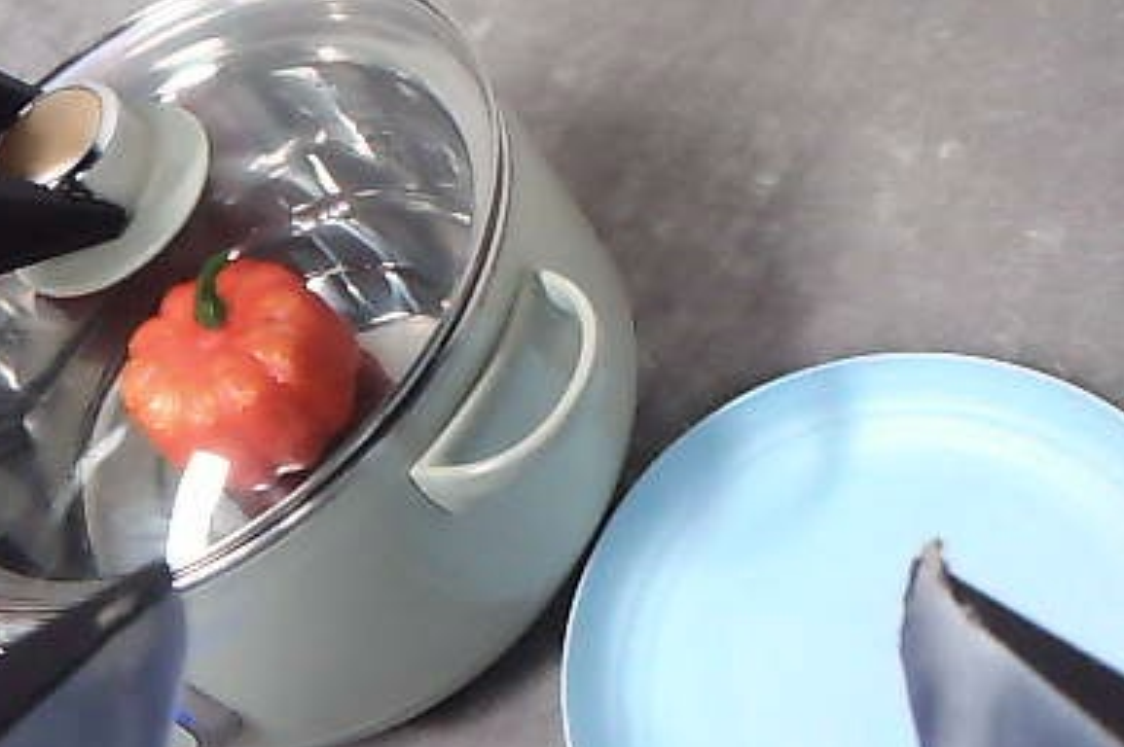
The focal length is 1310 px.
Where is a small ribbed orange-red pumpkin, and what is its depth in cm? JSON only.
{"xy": [237, 372], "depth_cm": 42.8}
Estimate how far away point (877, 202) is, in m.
0.494
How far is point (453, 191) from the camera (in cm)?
47.6
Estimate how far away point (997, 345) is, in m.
0.443
